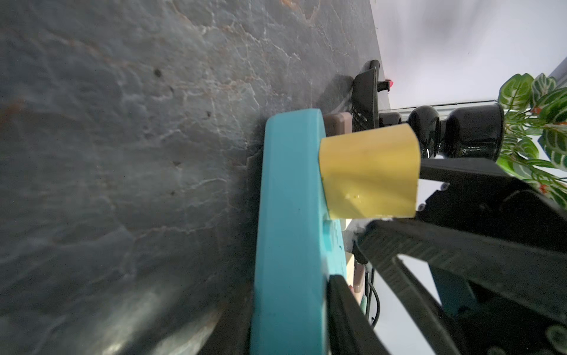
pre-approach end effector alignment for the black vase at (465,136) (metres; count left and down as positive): -0.263, -0.004
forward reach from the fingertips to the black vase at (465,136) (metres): 0.222
